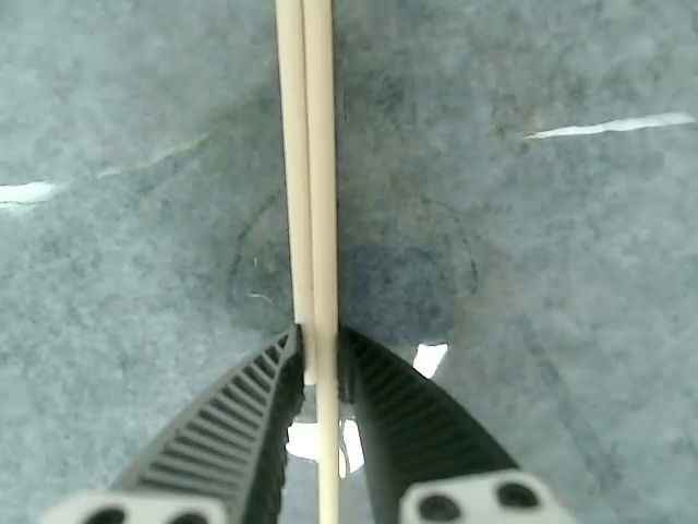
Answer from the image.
> For this image, determine the depth of the surface at (292, 325).
4.5 inches
> Depth of the surface at (433, 299) minus depth of the surface at (440, 496)?
1.7 inches
> Please compare the surface at (493, 137) and the surface at (109, 409) and say which is nearer to the camera.
the surface at (493, 137)
> please estimate depth for the surface at (371, 405)
3.8 inches
> What's the as-the-crow-flies distance from the surface at (109, 409) to the surface at (371, 405)?
2.8 inches
> How far back from the lens is the surface at (617, 248)?
4.3 inches
> Not the pixel distance, the real one: how far is the surface at (433, 299) from the surface at (292, 325)?
1.3 inches
